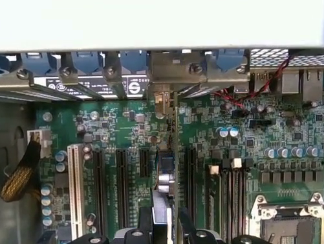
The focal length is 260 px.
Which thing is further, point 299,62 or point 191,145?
point 191,145

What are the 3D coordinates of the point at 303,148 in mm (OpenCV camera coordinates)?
(132, 25, 244)

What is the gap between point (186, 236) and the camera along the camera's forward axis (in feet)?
0.359

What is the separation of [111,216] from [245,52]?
0.584 ft

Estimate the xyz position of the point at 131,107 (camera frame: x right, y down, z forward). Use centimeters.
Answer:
(-2.7, -1.3, 22.8)

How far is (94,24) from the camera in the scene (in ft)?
0.247

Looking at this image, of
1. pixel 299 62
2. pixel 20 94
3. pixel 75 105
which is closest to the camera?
pixel 20 94

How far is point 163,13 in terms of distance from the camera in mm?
78

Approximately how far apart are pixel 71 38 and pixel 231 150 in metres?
0.190

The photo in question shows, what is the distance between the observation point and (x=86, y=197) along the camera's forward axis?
0.222m

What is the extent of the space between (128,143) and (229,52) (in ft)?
0.464

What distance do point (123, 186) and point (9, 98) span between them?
0.379ft

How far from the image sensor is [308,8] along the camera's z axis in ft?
0.273

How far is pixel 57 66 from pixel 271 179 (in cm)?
20.9

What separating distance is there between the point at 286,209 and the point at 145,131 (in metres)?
0.151

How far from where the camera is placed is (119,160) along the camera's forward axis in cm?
21.7

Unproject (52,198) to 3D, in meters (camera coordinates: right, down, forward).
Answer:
(-0.098, 0.069, 0.218)

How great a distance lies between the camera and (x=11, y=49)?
73 millimetres

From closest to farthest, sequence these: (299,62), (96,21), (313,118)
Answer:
1. (96,21)
2. (299,62)
3. (313,118)

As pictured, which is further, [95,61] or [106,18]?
[95,61]

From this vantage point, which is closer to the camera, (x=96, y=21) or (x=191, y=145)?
(x=96, y=21)

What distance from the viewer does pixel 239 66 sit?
0.372 ft

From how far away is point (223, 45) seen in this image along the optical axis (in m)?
0.081
